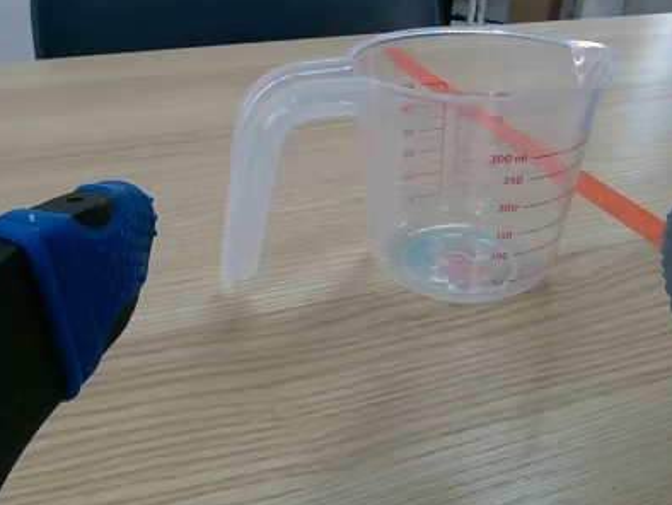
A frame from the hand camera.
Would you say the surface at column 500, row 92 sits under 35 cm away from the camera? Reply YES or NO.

YES

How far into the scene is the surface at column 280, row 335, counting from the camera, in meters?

Close to 0.241 m.

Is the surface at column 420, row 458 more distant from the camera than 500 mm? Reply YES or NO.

NO

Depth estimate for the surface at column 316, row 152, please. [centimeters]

Depth: 38.3 cm.

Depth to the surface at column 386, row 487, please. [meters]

I'd estimate 0.185 m.

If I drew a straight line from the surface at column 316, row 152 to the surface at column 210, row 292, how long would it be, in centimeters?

Best guess: 14.5 cm.

